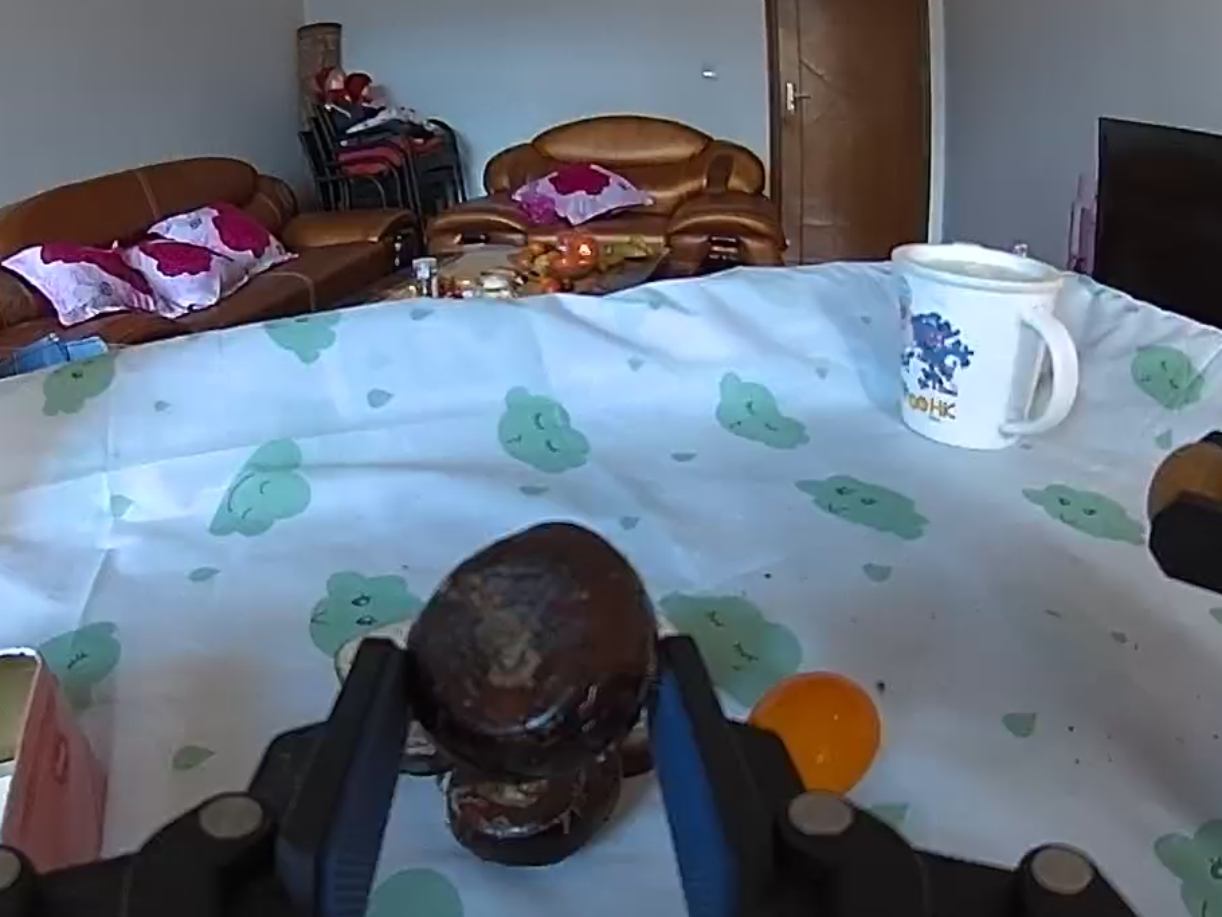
The real-world width of the dark brown fruit at x=531, y=651 is close to four centimetres.
Measured from the camera, the white mug at x=978, y=313 is thirty-six centimetres away.
Looking at the orange at x=821, y=712 and the dark brown fruit at x=531, y=651, the one further back is the orange.
